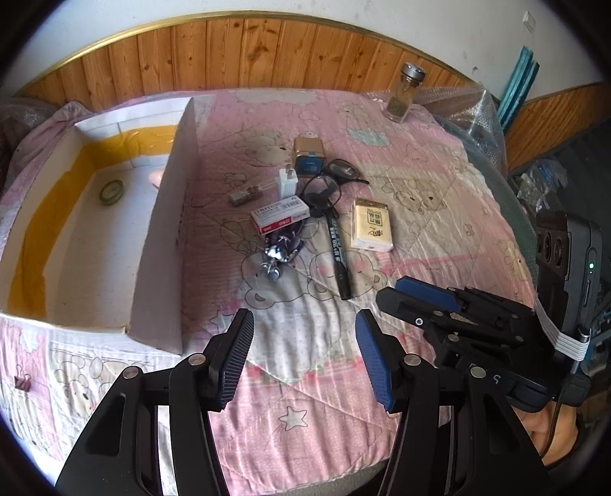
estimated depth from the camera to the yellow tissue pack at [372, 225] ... 31 centimeters.
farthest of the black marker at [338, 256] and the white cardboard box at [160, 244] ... The black marker.
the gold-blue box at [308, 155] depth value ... 33 centimeters.
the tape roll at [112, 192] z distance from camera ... 28 centimeters.
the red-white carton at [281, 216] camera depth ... 29 centimeters.
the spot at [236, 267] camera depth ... 27 centimeters.
